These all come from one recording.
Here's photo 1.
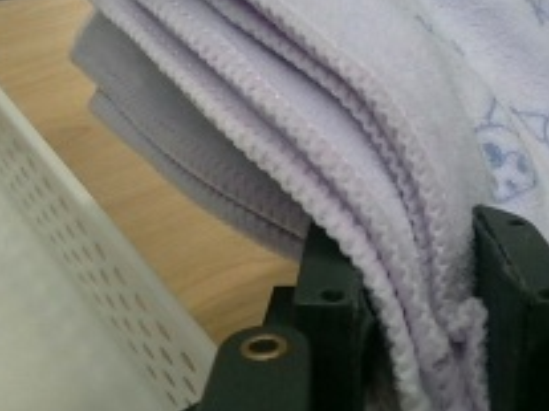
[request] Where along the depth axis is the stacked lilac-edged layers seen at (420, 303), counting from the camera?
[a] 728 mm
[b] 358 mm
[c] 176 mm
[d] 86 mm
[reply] d
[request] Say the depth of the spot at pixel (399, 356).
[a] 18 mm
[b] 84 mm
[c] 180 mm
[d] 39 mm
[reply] b
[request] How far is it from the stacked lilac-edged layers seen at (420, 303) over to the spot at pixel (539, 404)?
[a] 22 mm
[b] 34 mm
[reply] a
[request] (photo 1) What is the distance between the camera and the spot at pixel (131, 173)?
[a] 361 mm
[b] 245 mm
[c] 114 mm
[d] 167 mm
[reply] a
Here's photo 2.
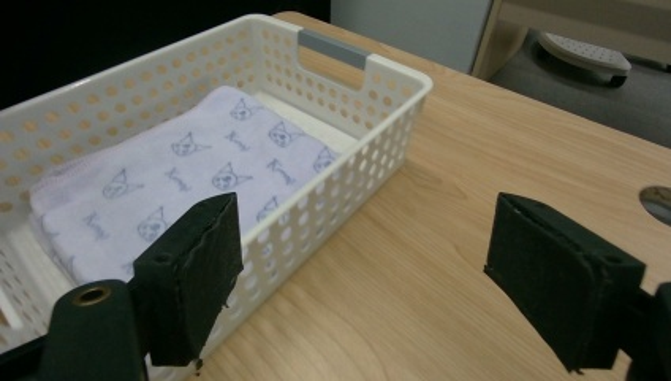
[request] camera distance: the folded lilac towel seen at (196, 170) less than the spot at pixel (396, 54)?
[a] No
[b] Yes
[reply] b
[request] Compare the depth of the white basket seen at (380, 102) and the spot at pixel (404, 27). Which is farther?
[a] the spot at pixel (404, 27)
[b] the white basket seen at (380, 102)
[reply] a
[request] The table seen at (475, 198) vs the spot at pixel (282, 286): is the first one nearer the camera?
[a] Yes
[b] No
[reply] b
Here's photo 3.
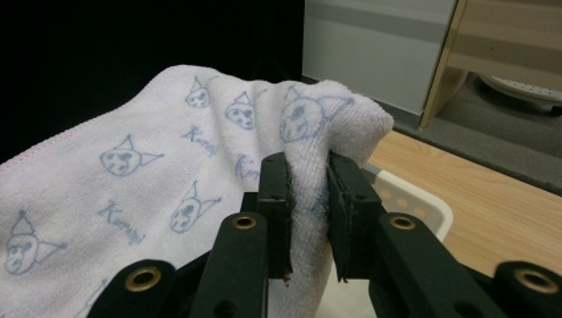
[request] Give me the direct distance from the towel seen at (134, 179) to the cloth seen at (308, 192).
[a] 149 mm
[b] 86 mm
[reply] b
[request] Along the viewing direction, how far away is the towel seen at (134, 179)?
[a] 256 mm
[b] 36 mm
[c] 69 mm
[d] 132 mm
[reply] d
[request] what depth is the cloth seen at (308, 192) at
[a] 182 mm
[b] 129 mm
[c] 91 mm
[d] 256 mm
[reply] c
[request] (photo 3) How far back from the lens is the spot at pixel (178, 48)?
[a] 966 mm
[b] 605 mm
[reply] a
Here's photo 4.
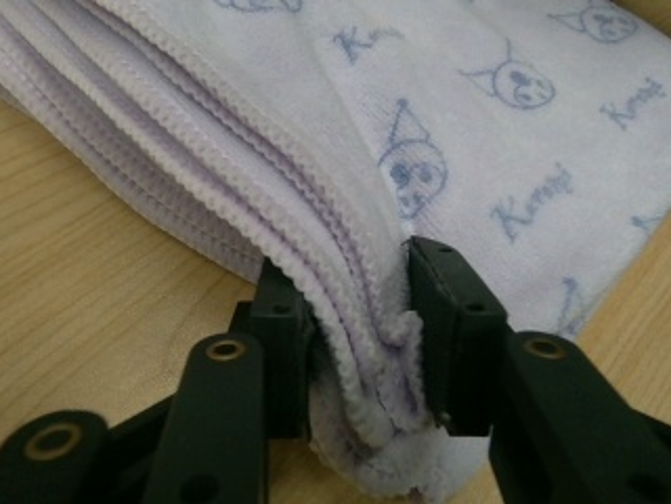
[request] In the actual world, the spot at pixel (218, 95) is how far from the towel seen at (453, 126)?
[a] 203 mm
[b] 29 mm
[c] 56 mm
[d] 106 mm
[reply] c
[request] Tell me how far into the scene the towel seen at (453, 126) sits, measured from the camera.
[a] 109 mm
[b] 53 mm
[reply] a
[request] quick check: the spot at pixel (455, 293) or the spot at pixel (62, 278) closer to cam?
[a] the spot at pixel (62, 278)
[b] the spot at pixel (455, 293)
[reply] b
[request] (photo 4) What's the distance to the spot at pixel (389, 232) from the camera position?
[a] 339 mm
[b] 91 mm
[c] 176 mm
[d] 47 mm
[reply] b
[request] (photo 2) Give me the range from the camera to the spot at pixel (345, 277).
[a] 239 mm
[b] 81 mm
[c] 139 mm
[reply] a
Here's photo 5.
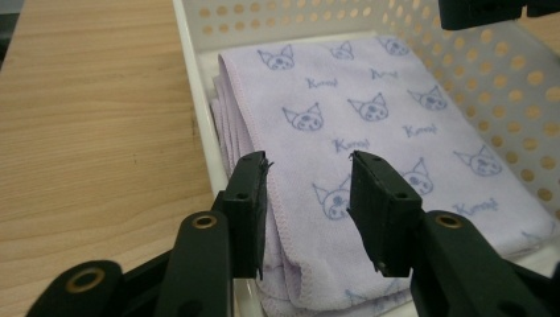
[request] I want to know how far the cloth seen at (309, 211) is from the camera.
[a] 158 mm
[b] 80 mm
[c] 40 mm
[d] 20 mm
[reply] a
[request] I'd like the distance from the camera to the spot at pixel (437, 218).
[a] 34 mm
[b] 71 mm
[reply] b
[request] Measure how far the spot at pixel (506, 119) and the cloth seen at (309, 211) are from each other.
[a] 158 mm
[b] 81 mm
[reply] a
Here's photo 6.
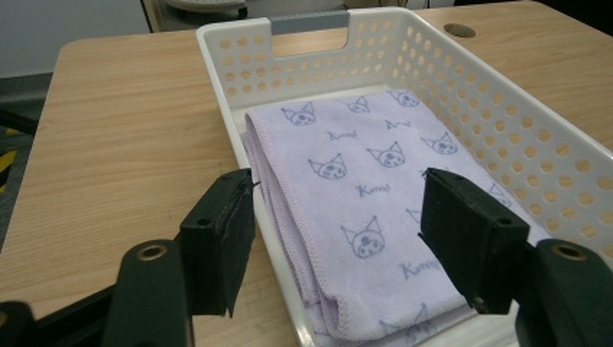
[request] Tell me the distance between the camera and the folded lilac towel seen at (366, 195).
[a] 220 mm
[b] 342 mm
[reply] a
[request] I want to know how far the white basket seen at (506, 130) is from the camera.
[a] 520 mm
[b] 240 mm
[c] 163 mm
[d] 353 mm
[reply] b
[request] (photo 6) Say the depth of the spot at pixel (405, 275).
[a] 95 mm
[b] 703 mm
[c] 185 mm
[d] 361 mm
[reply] c
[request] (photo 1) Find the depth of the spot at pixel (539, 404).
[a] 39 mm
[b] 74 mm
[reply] b
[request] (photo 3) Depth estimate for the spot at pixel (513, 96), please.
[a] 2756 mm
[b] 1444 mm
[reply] b
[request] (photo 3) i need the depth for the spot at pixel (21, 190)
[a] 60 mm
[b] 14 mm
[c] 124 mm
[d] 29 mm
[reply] c
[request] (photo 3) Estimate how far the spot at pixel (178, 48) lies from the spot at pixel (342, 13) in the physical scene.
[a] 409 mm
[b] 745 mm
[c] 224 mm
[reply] b
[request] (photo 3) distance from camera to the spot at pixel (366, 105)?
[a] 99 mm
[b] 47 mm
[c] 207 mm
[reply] a
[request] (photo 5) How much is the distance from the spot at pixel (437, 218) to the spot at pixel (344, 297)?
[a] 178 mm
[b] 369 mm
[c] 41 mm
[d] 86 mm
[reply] d
